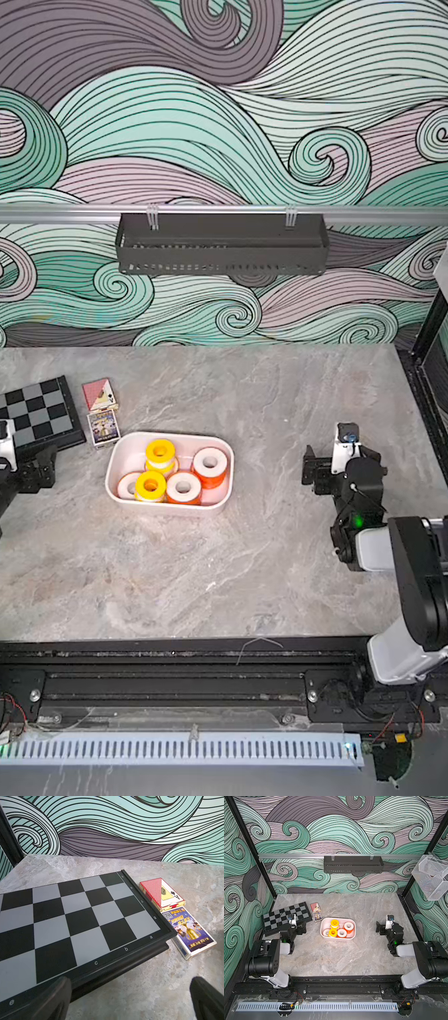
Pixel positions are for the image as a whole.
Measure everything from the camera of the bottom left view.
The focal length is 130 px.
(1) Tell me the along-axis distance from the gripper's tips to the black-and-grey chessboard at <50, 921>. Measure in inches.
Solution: 3.6
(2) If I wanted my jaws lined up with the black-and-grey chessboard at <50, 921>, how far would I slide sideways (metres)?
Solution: left by 0.114
